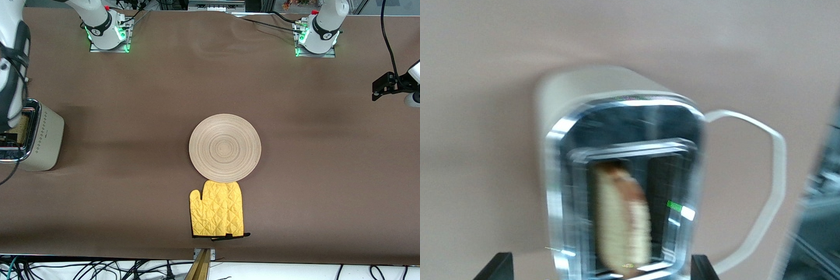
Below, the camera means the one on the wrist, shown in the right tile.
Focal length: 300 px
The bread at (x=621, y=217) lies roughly 0.104 m from the fingertips.
